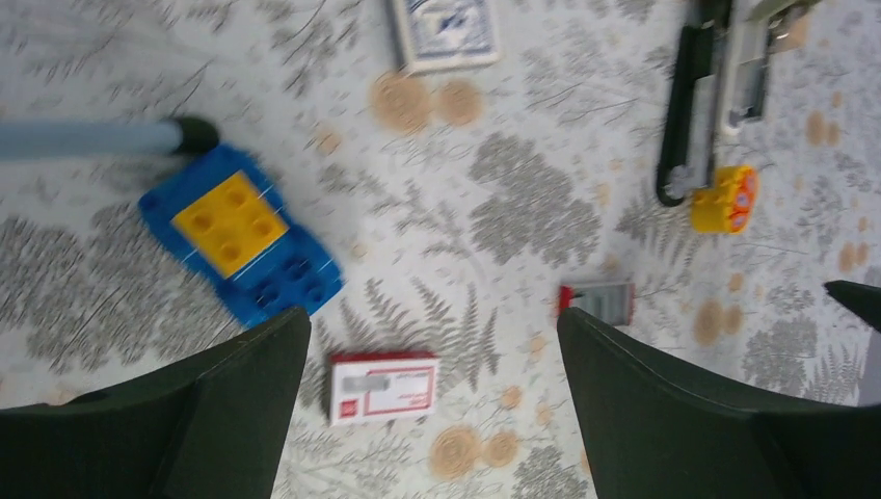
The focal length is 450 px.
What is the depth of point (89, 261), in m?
0.209
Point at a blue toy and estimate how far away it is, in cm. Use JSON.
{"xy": [218, 220], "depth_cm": 18.1}
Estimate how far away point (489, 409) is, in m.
0.324
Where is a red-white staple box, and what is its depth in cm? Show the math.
Pixel: (383, 384)
Edge pixels: (331, 390), (435, 386)
Apparent size = sqrt((435 - 331)**2 + (390 - 386)**2) = 104 px
True size ~ 6.5 cm
Depth = focal length * true size / apparent size = 450 * 6.5 / 104 = 28.1 cm
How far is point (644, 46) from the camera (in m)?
0.362
